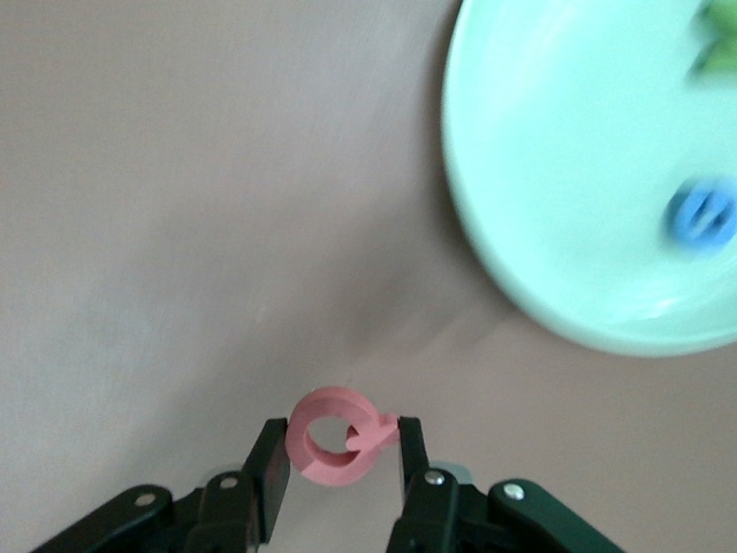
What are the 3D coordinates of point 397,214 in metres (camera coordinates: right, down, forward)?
(0.012, -0.028, 0.194)

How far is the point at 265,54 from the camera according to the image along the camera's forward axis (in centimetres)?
17.6

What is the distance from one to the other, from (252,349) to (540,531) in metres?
0.144

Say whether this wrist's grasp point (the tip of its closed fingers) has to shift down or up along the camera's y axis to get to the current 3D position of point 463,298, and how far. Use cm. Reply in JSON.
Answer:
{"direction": "up", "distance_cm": 5.0}

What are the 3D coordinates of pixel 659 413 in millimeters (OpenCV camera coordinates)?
(149, 69, 228)

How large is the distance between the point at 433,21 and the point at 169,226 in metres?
0.137

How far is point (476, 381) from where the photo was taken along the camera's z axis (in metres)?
0.215

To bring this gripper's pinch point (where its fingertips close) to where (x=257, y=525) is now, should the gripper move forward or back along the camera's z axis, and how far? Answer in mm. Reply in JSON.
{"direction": "back", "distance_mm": 47}

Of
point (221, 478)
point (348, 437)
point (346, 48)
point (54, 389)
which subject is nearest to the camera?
point (221, 478)

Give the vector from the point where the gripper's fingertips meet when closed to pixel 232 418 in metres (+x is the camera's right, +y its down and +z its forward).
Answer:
(-0.055, 0.007, 0.046)

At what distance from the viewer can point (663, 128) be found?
0.625 feet

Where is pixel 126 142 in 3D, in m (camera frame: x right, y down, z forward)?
(-0.099, -0.055, 0.179)

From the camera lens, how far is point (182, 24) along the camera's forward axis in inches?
6.72

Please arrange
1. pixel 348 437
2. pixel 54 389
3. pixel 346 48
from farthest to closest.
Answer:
pixel 54 389
pixel 346 48
pixel 348 437

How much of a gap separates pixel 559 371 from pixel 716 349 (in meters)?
0.082

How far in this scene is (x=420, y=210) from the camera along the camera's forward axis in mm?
194

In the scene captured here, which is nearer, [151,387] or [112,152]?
[112,152]

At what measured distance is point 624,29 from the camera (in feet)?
0.591

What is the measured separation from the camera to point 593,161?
0.191 metres

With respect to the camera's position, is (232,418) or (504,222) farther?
(232,418)

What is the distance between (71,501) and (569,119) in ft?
0.949

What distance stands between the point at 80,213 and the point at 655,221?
25.0 cm

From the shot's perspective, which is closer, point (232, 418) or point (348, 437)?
point (348, 437)

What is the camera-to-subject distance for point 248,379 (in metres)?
0.206

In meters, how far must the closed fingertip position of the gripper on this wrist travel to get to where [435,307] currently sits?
0.074

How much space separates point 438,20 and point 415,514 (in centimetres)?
17.6

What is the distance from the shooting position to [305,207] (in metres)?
0.190
